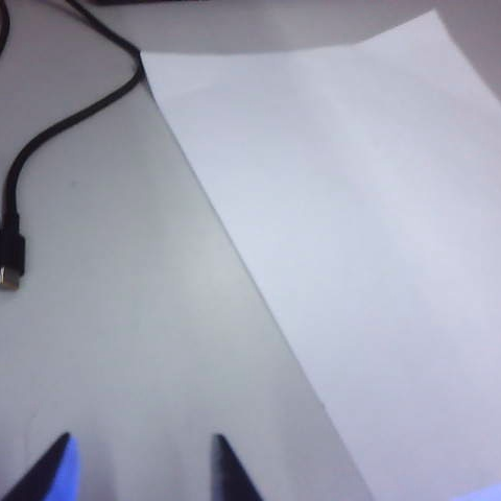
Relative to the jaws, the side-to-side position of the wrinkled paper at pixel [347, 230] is 3.1 inches to the right.
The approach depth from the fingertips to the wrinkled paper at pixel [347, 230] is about 5.1 inches.
